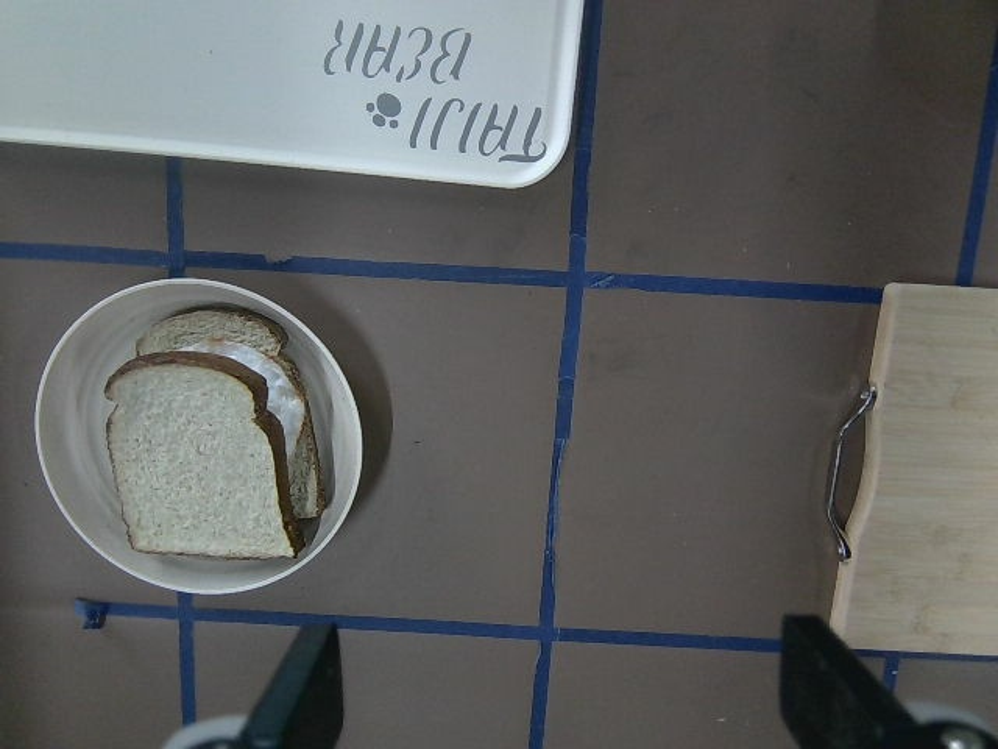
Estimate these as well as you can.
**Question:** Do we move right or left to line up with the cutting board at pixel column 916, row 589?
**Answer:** Right, I think.

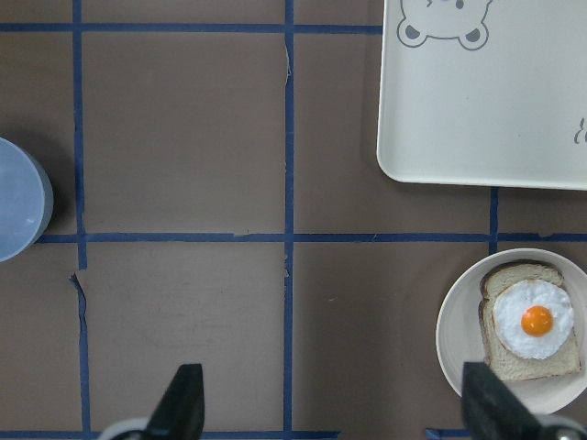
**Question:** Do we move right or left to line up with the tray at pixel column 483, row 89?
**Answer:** Right, I think.

